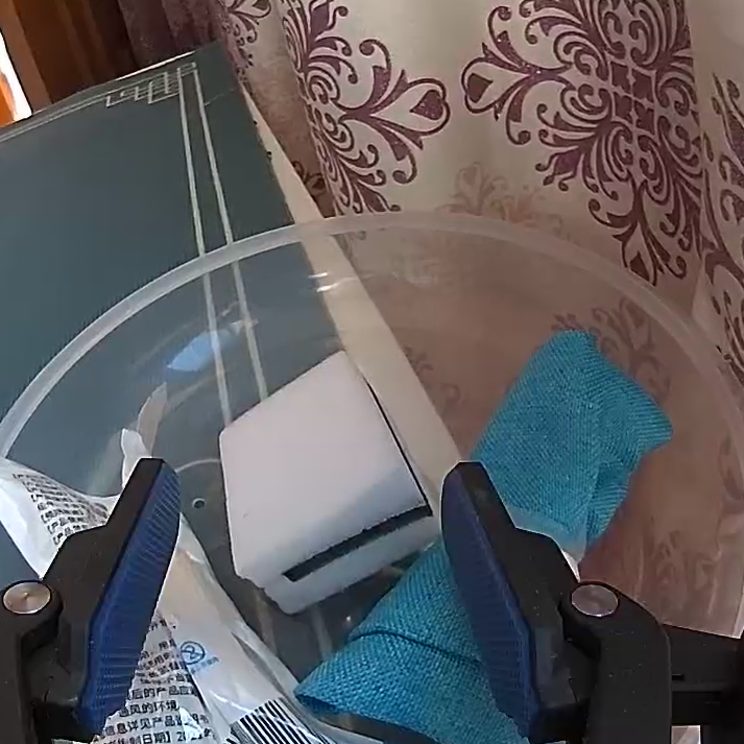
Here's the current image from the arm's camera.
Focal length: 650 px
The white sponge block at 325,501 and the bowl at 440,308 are 4.6 inches apart.
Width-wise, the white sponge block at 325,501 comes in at 1.7 inches.
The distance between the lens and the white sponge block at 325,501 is 5.3 inches.
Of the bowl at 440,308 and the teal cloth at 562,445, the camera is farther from the bowl.
